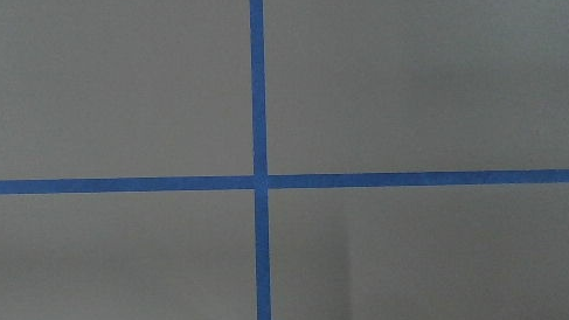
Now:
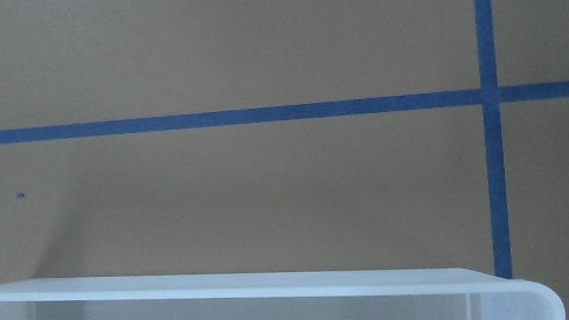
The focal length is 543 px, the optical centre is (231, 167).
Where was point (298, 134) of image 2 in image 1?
[95, 206]
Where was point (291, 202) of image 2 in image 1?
[85, 269]
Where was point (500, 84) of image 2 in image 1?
[269, 173]
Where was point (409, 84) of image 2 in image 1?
[195, 168]
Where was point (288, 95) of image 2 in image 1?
[88, 169]
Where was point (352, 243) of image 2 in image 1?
[137, 308]
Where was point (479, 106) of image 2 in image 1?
[251, 191]
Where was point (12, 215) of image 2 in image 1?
out of view
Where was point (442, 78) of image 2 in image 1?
[222, 165]
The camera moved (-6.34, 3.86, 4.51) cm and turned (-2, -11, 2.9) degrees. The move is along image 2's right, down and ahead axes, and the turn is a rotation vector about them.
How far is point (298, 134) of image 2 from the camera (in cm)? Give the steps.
Match in image 1: (95, 206)
Lens distortion: small
Without the rotation = (95, 206) rotated by (2, 11, -2.9) degrees = (204, 190)
Parallax in x = 204 - 298 = -94 px
Pixels from centre = 204 - 231 = -27 px
Depth = (focal length × move right - pixels from centre × move ahead) / parallax = (543 × (-6.34) - (-27) × 4.51) / (-94) = (-3442.62 - (-121.77)) / (-94) = -3320.85 / (-94) = 35.3 cm
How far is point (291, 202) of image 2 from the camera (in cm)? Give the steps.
Match in image 1: (85, 269)
Lens distortion: small
Without the rotation = (85, 269) rotated by (2, 11, -2.9) degrees = (198, 251)
Parallax in x = 198 - 291 = -93 px
Pixels from centre = 198 - 231 = -33 px
Depth = (focal length × move right - pixels from centre × move ahead) / parallax = (543 × (-6.34) - (-33) × 4.51) / (-93) = (-3442.62 - (-148.83)) / (-93) = -3293.79 / (-93) = 35.4 cm
